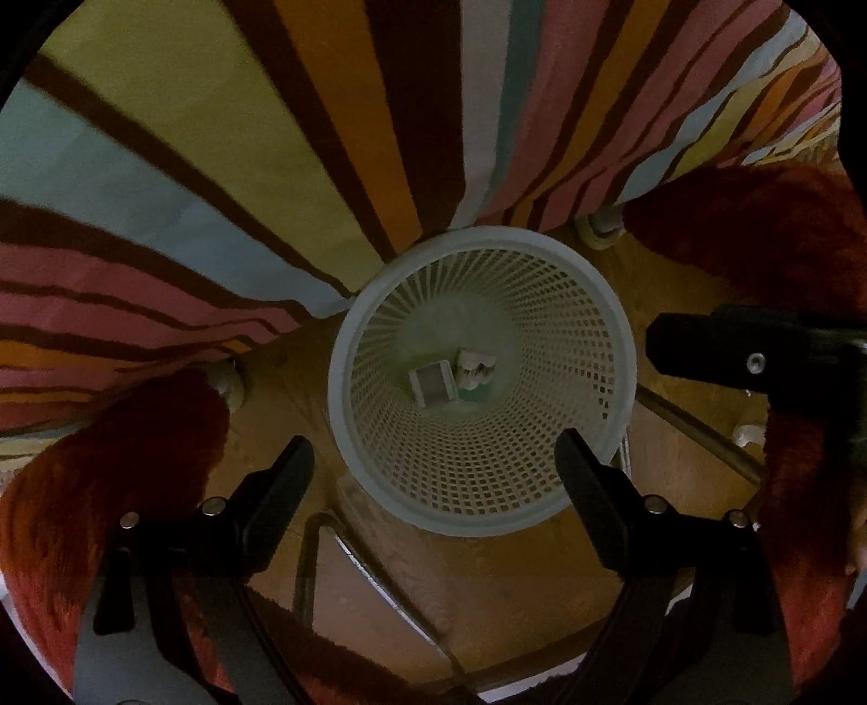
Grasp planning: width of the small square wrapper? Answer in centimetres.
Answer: Approx. 5.4 cm
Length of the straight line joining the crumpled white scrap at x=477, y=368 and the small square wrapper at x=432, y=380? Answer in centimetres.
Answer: Approx. 6.7 cm
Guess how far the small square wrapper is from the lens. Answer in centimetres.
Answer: Approx. 41.8 cm
